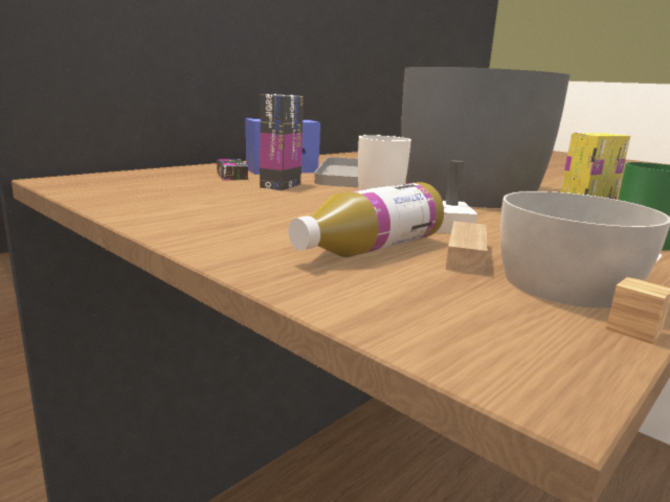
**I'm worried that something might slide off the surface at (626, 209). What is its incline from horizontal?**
89°

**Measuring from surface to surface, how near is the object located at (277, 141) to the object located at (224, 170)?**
0.052 m

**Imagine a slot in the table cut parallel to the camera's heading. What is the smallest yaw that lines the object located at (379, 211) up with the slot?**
46°

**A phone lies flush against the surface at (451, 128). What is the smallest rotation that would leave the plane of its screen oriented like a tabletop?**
86°

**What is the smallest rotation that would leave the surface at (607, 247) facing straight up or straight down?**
87°

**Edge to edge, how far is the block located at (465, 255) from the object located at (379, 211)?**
0.012 m

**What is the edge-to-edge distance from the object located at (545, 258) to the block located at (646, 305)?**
0.011 m

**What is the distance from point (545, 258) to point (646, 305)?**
0.079 m

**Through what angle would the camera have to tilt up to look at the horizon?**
18°

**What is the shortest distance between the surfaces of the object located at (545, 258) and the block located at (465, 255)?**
0.012 m

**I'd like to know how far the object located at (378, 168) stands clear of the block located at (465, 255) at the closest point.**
0.124 m

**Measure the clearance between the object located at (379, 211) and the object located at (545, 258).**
0.081 m

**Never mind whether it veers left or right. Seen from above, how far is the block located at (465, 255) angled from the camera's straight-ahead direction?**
15°

